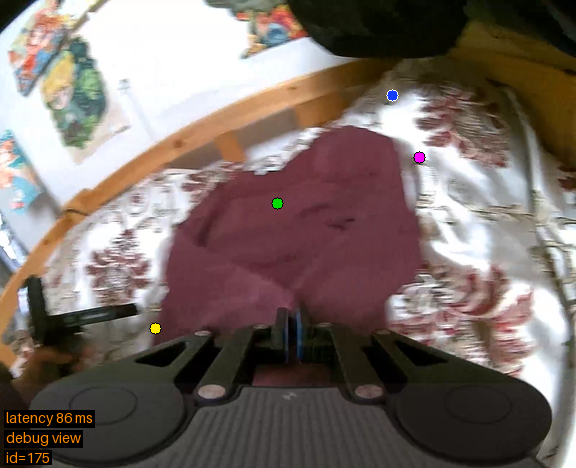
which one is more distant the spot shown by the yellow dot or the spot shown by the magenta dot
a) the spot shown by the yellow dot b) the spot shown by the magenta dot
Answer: a)
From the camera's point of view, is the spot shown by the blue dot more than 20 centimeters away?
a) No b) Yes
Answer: b)
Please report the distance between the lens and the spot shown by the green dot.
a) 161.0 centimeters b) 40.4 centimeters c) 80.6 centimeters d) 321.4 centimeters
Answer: b)
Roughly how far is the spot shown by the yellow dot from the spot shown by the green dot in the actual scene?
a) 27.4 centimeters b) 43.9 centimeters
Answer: a)
